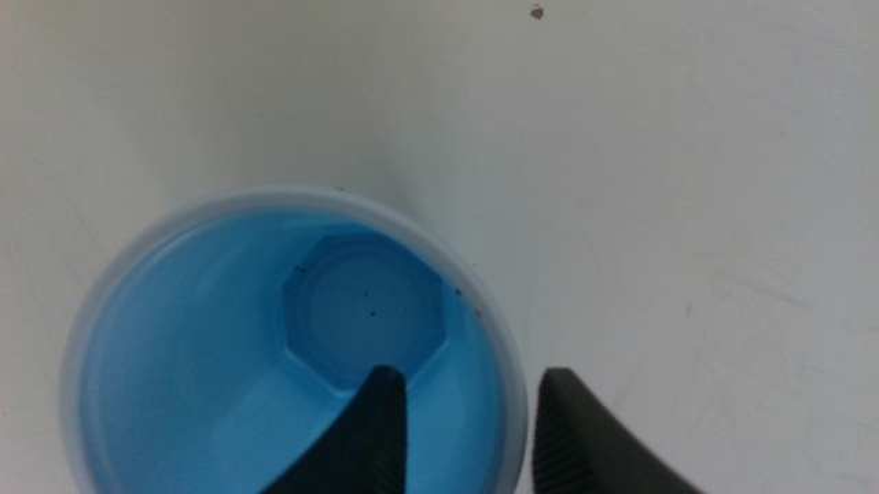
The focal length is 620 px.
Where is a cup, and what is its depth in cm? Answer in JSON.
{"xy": [276, 358], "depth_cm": 15.9}
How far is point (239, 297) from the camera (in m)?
0.153
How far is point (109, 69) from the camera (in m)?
0.158
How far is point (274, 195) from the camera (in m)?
0.157
